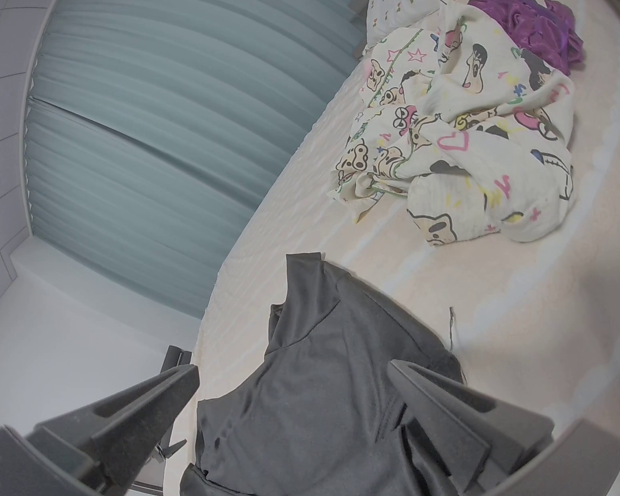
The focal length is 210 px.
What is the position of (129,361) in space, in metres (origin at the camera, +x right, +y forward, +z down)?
(-1.834, 1.452, 1.142)

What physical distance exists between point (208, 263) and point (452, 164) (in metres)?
2.009

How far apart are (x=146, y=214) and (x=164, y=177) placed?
15.62 inches

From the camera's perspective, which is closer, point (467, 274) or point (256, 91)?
point (467, 274)

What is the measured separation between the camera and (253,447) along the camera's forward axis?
0.200 metres

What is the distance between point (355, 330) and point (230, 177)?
4.848 ft

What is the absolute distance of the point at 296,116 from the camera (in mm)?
1215

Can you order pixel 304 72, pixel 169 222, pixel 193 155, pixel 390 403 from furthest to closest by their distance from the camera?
1. pixel 169 222
2. pixel 193 155
3. pixel 304 72
4. pixel 390 403

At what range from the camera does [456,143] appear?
107mm

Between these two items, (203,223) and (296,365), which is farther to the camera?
(203,223)

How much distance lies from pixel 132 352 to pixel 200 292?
1014 millimetres

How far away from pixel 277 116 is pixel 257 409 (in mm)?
1451

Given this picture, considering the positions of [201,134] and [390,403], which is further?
[201,134]

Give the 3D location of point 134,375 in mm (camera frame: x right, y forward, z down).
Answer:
(-1756, 1406, 1273)

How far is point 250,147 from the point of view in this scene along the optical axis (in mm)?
1293

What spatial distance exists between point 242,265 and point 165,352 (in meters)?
1.923

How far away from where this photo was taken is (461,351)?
111 mm

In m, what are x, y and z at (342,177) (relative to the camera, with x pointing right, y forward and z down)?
(0.043, 0.264, -0.091)

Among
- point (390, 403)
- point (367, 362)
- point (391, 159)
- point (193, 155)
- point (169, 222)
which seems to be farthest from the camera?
point (169, 222)

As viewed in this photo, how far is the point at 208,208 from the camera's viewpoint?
59.25 inches

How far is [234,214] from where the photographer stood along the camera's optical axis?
156.2 centimetres

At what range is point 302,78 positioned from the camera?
108.9 cm

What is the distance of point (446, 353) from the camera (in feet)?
0.363
